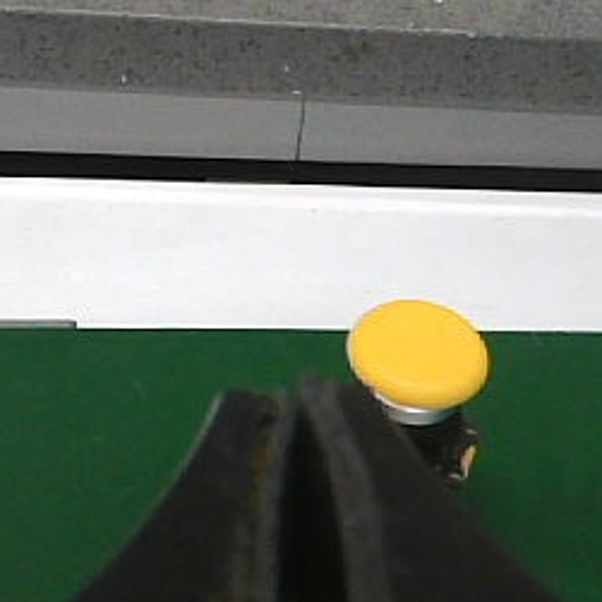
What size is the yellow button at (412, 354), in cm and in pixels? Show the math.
Real size ≈ 3.6 cm
Opposite edges: (348, 354), (485, 354)
Apparent size = 485 − 348 = 137 px
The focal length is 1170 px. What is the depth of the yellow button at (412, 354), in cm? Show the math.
Distance = focal length × real size / apparent size = 1170 × 3.6 / 137 = 30.7 cm
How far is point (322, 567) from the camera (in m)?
0.106
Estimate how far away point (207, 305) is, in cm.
53.2
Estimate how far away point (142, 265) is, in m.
0.550
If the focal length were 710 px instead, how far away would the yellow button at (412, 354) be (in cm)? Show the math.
Distance = focal length × real size / apparent size = 710 × 3.6 / 137 = 18.7 cm
